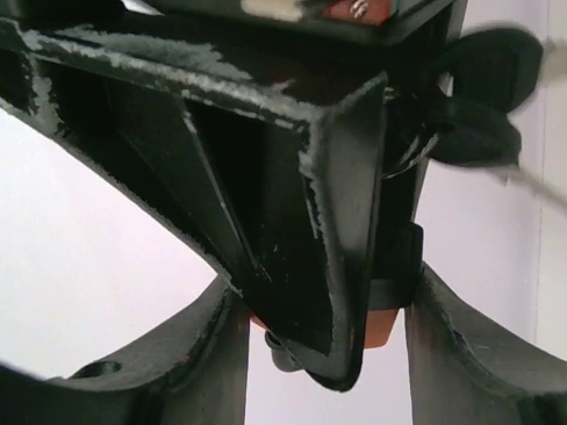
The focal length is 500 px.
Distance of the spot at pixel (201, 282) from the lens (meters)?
I'd say 0.736 meters.
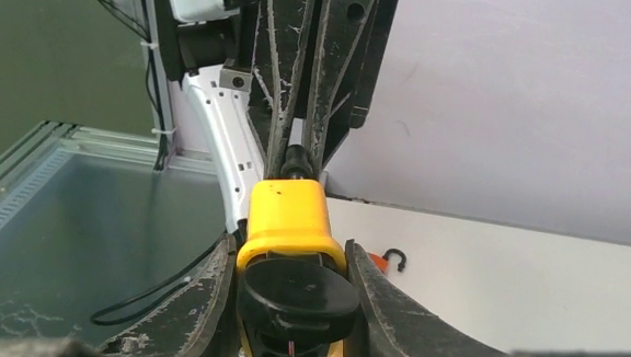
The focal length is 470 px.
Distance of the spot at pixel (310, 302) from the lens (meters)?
I'd say 0.093 meters.
